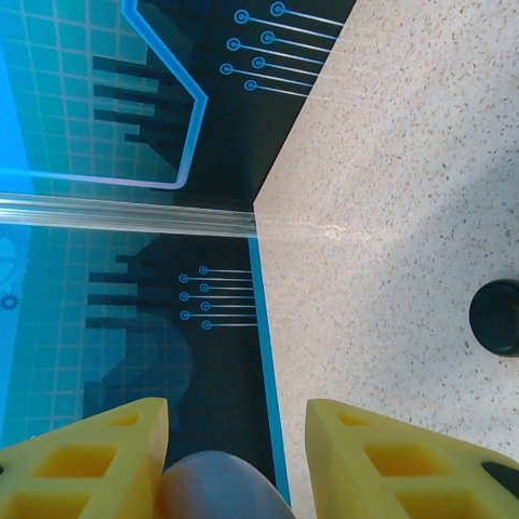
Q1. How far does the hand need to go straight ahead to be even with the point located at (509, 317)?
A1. around 0.148 m

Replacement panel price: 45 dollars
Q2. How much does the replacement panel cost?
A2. The replacement panel costs 45 dollars.

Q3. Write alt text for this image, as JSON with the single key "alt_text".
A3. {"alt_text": "Wrist camera view of yellow gripper fingers above a speckled surface, next to blue panels with a circuit-style pattern"}

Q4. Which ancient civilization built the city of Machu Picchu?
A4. Machu Picchu was built by the Inca.

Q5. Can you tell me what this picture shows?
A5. A gripper with two yellow fingers is close to a rounded grey object, over a pale speckled surface beside blue and dark panels printed with a circuit-like design.

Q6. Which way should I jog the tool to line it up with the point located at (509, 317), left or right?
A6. right

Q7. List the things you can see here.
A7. Two yellow gripper fingers, a rounded grey object, a round black object, a speckled pale surface, and blue and dark patterned panels.

